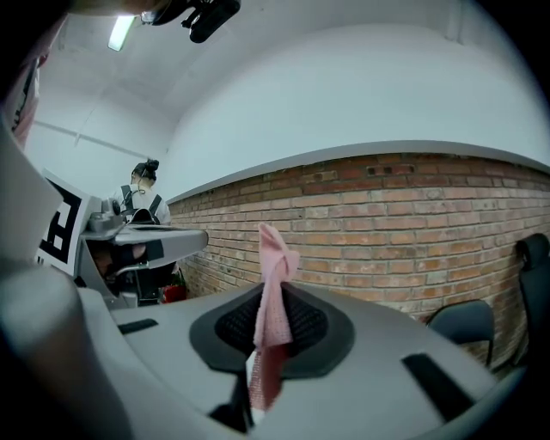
### In this picture, how far from the camera is the point at (356, 222)?
486mm

### In this picture, how far from the camera is the point at (192, 184)?
929mm

### In this picture, how far from the camera is the point at (388, 260)?
399mm

### In this picture, how far from the camera is the point at (357, 137)?
389mm

### In this picture, how far from the camera is the point at (274, 137)?
569mm

### In this picture, how far from the camera is the point at (311, 202)?
592mm

### Estimate, in the real 3D scene, the distance from the point at (192, 184) to the point at (357, 137).
1119mm

### What depth would a depth sensor at the camera report for the point at (178, 146)?
1381mm

